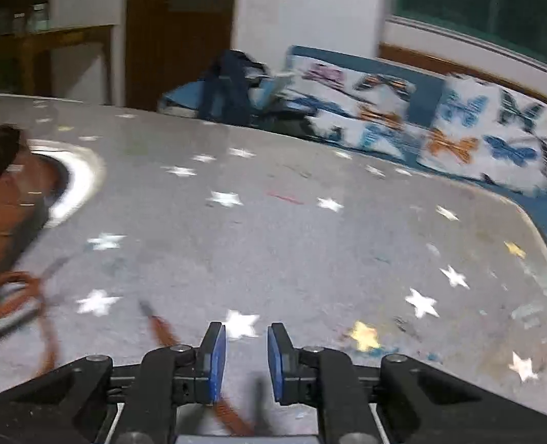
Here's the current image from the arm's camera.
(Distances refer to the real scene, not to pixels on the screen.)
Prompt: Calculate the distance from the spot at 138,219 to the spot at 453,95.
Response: 159.5 centimeters.

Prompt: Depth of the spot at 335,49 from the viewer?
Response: 181.6 centimeters.

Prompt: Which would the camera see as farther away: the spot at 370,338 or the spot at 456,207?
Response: The spot at 456,207.

